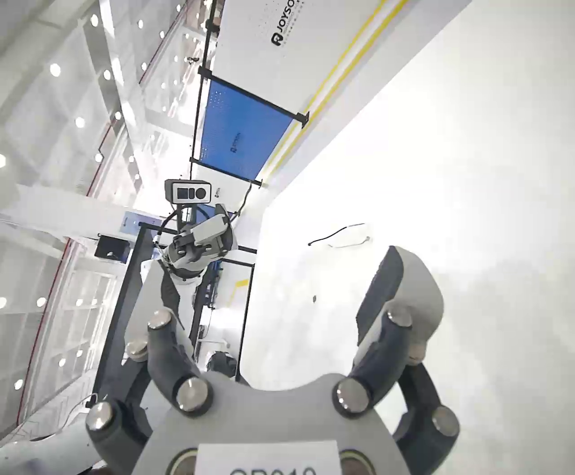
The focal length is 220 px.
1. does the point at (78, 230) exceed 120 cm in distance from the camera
yes
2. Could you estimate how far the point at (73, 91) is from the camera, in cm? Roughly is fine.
About 237 cm from the camera.
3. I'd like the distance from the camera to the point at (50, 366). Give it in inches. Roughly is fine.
The camera is 132 in from the point at (50, 366).
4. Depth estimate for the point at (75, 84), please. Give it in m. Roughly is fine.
Somewhere near 2.35 m.
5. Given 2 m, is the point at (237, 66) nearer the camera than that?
yes
